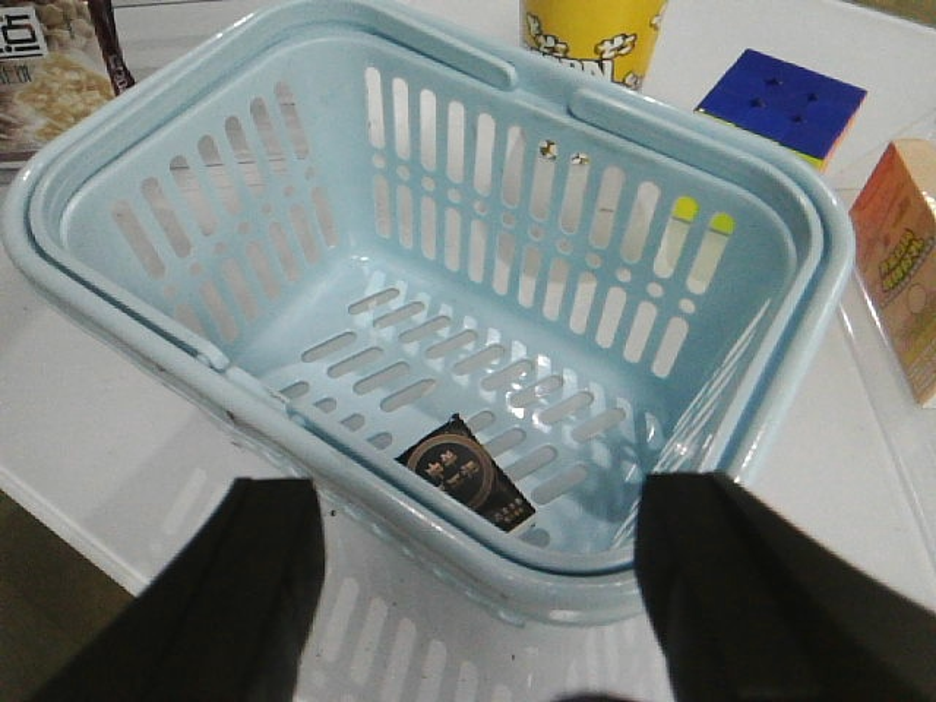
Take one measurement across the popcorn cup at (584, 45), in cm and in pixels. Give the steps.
Physical span ≈ 8.8 cm
Endpoints: (527, 45), (654, 45)
Apparent span = 654 - 527 = 127 px
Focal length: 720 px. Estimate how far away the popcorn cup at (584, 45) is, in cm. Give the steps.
Distance from the camera = focal length · physical span / apparent span = 720 · 8.8 / 127 = 49.9 cm
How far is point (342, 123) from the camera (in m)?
0.431
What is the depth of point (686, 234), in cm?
35.3
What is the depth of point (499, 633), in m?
0.377
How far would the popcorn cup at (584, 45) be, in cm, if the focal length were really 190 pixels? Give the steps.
Distance from the camera = focal length · physical span / apparent span = 190 · 8.8 / 127 = 13.2 cm
